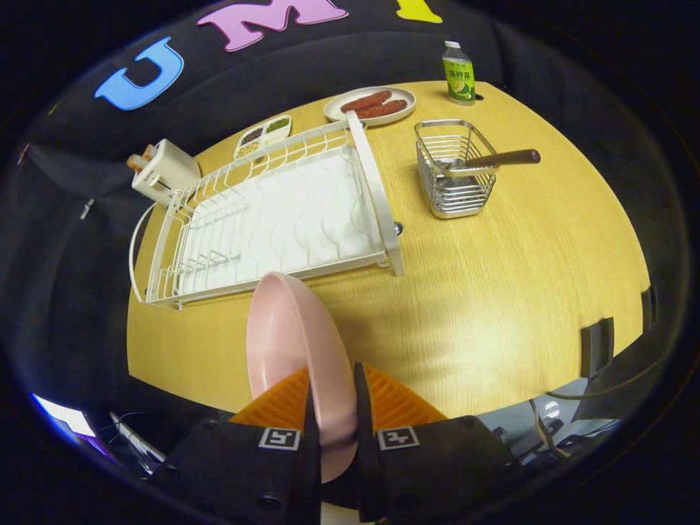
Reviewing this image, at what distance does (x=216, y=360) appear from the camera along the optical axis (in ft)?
0.981

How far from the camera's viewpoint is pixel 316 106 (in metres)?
0.494

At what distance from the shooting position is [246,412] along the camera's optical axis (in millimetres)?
77

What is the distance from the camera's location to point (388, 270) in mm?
276

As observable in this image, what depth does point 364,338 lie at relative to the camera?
0.255 metres

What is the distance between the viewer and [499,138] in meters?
0.314

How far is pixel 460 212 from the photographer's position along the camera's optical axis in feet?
0.860

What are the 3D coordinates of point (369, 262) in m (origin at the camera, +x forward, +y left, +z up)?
(0.243, -0.020, 0.001)

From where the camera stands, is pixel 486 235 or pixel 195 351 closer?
pixel 486 235

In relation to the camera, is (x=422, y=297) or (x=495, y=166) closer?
(x=495, y=166)

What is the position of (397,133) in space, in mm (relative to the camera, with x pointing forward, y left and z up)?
(370, -87, 269)

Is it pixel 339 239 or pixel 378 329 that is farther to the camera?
pixel 339 239

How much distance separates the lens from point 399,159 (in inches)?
13.50

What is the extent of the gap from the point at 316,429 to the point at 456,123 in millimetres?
330

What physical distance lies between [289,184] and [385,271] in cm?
23.5

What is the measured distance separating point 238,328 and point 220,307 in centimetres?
5.5

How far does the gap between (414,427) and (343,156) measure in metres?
0.402
